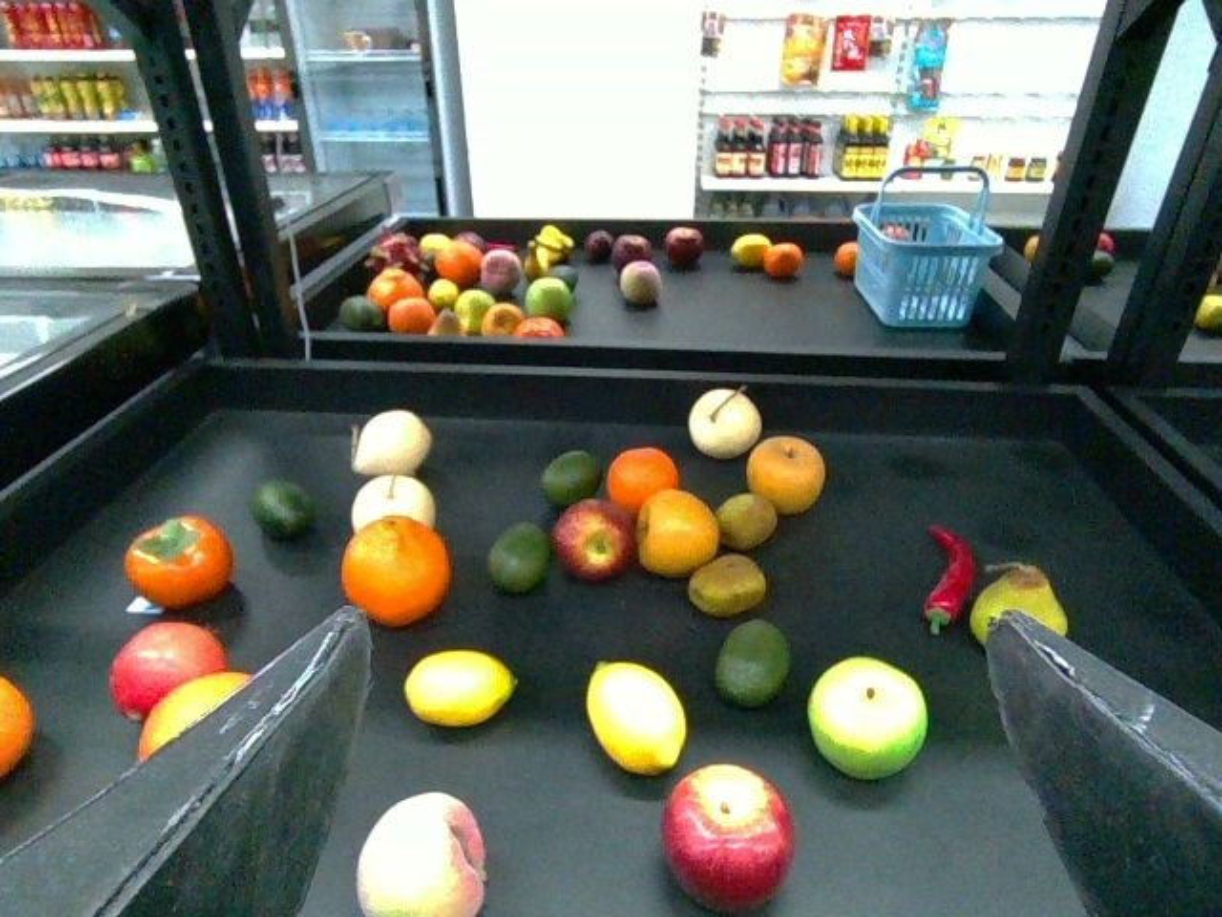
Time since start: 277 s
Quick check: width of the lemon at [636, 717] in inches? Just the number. 2.8
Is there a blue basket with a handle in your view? Yes, there is.
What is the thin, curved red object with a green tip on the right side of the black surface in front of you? It is a red chili pepper.
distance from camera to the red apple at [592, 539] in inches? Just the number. 28.6
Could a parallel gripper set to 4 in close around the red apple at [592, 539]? Yes.
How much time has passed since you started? 277 seconds
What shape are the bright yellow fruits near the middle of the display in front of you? Oval with pointed ends
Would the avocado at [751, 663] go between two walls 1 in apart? No.
